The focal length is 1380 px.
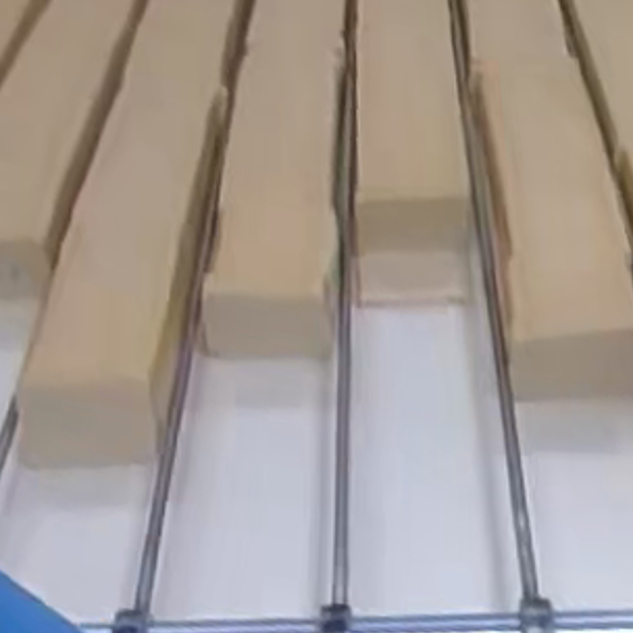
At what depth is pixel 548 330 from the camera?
2.634 ft

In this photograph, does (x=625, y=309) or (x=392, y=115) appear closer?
(x=625, y=309)

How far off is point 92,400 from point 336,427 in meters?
0.150

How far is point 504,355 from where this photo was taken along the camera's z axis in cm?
81.2

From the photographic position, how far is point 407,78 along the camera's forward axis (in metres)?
1.159

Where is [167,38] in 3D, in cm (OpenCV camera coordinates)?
(-12.5, -23.4, 117.0)

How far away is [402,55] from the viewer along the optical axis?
1.161 m

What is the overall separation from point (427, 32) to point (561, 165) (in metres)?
0.231

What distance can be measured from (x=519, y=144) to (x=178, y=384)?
0.338 m

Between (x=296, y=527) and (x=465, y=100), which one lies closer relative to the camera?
(x=296, y=527)

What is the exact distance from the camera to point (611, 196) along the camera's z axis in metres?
0.925

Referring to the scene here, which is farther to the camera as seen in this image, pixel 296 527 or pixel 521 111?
pixel 521 111

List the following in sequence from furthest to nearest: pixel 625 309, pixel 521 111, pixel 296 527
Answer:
1. pixel 521 111
2. pixel 296 527
3. pixel 625 309

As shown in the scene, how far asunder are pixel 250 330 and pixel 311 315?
39mm

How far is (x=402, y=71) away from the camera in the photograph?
116.3 centimetres

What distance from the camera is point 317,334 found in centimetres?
86.0

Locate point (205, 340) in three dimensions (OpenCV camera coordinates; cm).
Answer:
(-7.0, 1.5, 87.3)

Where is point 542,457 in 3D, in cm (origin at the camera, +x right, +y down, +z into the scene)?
(13.3, 8.3, 80.7)

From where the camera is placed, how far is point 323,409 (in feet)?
2.792

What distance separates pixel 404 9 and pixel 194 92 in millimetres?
199

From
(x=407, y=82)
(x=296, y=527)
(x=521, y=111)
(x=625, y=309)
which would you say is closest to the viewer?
(x=625, y=309)

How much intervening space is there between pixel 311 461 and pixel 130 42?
45.5 cm

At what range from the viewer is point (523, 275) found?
34.15 inches
